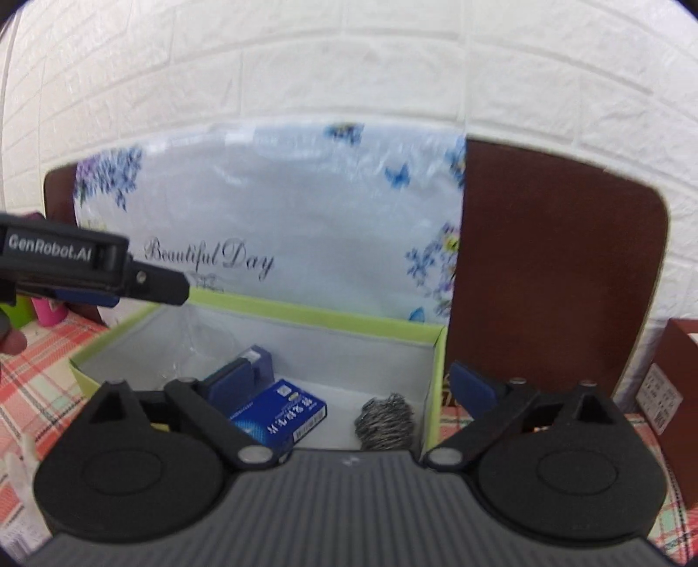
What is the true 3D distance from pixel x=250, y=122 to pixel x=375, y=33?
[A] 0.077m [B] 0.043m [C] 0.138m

[C]

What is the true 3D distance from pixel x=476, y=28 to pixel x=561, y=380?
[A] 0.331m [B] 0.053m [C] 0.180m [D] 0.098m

[A]

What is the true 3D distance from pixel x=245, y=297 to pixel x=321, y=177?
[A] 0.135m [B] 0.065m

[A]

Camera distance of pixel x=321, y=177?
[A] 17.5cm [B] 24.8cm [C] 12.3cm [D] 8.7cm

[B]

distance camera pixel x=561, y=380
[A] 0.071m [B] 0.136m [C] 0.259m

[C]

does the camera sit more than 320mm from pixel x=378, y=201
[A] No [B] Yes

[A]

